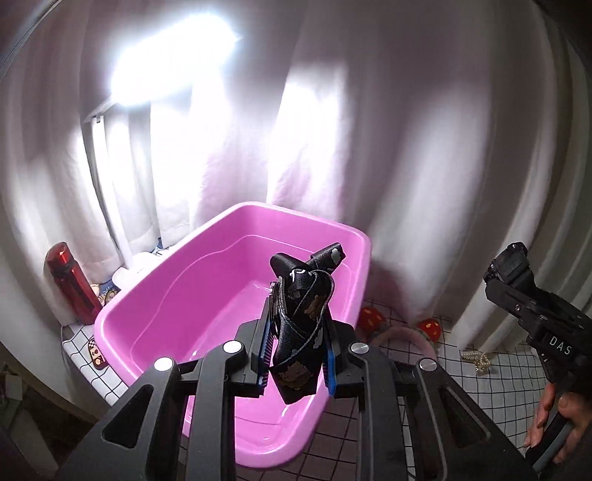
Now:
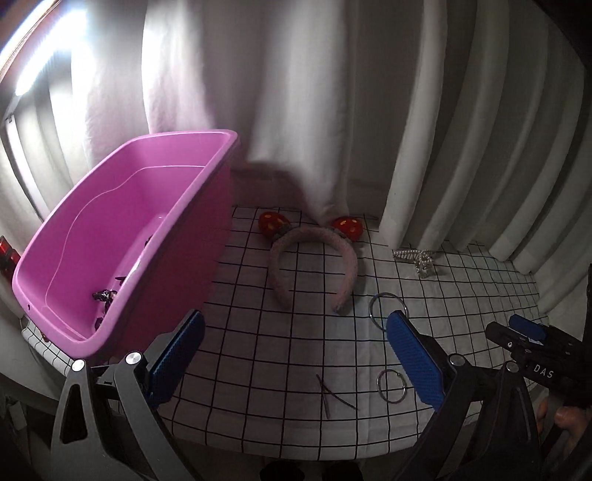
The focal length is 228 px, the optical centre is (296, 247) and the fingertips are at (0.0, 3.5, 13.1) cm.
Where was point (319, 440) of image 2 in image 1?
out of view
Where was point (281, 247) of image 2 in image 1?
[378, 343]
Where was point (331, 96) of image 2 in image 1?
[456, 225]
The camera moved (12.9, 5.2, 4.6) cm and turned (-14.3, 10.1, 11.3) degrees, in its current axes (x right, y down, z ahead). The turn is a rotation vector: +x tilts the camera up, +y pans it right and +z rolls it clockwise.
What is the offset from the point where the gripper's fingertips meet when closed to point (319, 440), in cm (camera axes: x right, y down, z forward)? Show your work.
Same point in image 1: out of view, so can't triangulate
Depth by eye ≈ 20.6 cm
Right of the camera ≈ 2.8 cm
Down from the camera ≈ 23.9 cm
From the fingertips = (right, down, depth) - fingertips = (2.8, 23.9, 20.6) - (0.0, 3.5, 13.1) = (2.8, 20.4, 7.5) cm
Between the fingers? no
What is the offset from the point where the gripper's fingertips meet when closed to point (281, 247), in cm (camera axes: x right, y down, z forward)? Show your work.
Same point in image 1: (378, 343)
Lens distortion: too large to triangulate
Depth by eye ≈ 38.3 cm
Right of the camera = (x - centre x) * depth / focal length = (281 - 296) * 38.3 / 228 = -2.5 cm
Down from the camera = (y - centre y) * depth / focal length = (247 - 247) * 38.3 / 228 = 0.0 cm
From the fingertips = (right, down, depth) - fingertips = (-2.5, 0.0, 38.3) - (0.0, 3.5, 13.1) = (-2.5, -3.5, 25.2) cm
Between the fingers? no
